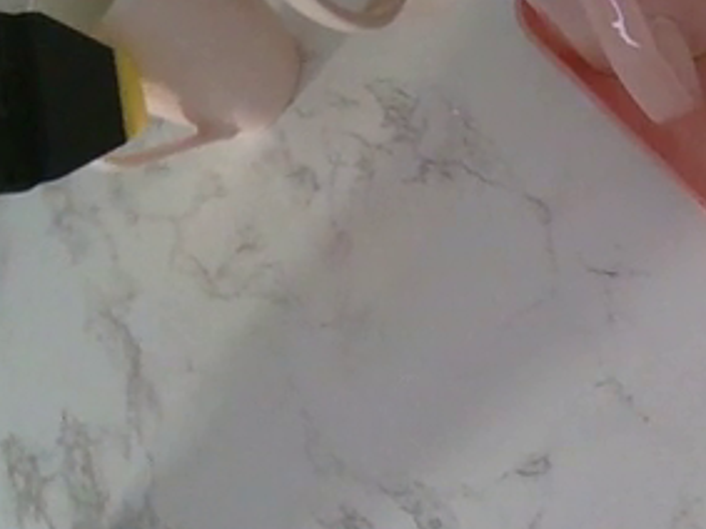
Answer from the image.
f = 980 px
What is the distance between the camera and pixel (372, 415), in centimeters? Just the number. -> 38.2
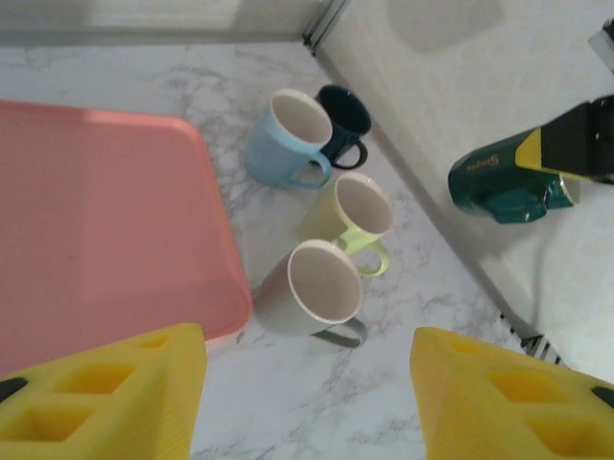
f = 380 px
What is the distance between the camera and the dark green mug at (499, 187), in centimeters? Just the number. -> 36.8
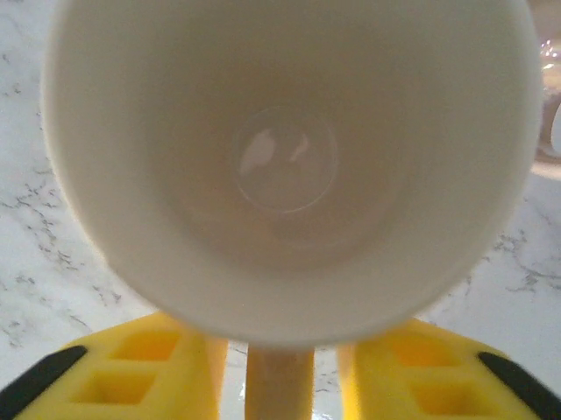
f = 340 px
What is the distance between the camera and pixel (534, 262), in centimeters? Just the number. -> 15.9
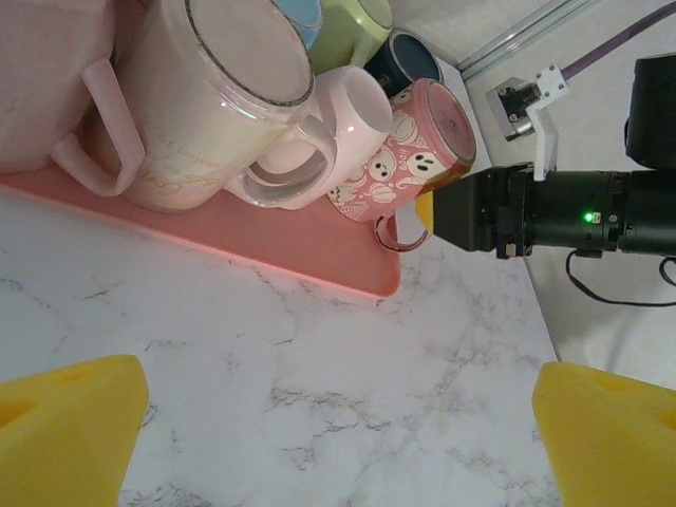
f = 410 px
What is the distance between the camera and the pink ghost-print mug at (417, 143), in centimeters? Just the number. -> 31.7
